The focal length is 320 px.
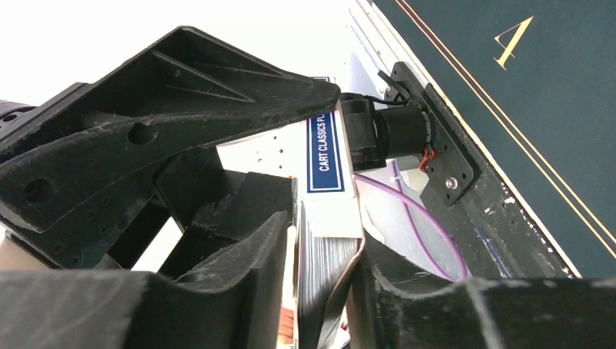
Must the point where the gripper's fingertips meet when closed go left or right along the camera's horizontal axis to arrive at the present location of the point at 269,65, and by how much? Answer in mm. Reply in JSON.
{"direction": "left", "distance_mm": 18}

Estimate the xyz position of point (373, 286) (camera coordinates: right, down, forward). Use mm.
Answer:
(13, 24, 71)

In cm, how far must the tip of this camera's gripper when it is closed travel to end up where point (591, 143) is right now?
21.2

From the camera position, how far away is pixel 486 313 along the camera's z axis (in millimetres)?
32

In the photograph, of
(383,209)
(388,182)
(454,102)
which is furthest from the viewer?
(383,209)

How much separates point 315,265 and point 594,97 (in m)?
0.24

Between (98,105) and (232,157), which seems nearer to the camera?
(98,105)

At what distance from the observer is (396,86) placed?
41.6 centimetres

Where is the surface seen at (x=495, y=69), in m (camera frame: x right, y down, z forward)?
(0.165, -0.099, 0.283)

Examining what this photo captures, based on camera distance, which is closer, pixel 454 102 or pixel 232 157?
pixel 454 102

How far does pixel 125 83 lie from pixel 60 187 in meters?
0.05

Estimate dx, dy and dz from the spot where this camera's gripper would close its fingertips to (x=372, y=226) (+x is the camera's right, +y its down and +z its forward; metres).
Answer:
(0.119, 0.070, 0.486)

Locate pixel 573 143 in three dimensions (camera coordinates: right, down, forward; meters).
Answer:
(0.190, -0.026, 0.228)

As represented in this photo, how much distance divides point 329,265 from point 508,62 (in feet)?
0.89

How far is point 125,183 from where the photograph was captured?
13.6 cm

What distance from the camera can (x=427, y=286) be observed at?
6.4 cm

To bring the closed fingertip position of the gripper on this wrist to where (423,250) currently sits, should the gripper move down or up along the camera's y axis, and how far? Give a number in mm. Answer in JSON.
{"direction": "down", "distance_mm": 77}

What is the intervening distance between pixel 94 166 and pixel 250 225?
9.0 centimetres

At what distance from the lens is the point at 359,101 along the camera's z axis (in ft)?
1.11

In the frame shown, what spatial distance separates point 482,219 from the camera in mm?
330

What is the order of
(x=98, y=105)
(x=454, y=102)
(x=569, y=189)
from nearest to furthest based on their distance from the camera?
(x=98, y=105) < (x=569, y=189) < (x=454, y=102)

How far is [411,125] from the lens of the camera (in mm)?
368

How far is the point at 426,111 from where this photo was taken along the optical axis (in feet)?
1.24

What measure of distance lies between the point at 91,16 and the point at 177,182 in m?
0.47

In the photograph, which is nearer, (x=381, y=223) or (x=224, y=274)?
(x=224, y=274)

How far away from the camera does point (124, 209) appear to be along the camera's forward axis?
0.14 metres

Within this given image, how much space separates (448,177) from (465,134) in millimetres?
54
